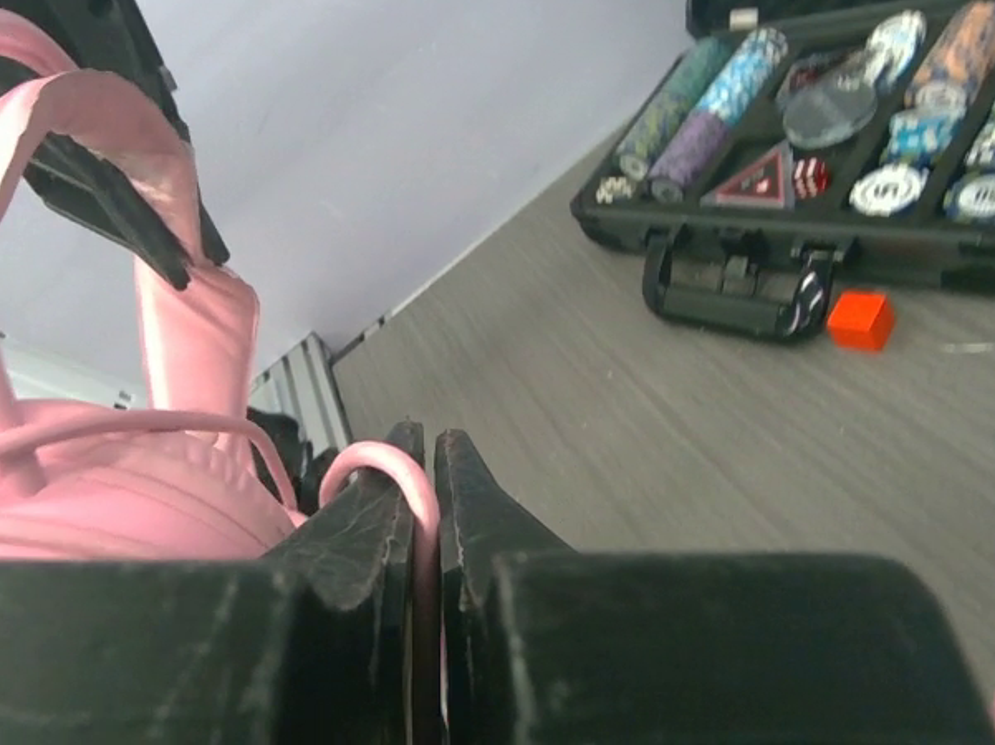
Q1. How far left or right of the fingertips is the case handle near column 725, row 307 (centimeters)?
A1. right: 19.6 centimeters

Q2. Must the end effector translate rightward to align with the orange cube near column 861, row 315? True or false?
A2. true

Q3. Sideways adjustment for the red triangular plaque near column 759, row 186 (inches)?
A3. right: 8.8 inches

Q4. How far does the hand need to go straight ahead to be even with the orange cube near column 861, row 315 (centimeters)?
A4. about 20.3 centimeters

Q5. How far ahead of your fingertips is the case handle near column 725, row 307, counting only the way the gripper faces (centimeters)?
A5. about 25.2 centimeters

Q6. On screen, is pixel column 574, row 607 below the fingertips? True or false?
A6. true

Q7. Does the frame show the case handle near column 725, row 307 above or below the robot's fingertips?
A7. above

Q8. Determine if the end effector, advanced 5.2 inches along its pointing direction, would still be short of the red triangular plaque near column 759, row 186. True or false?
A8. true

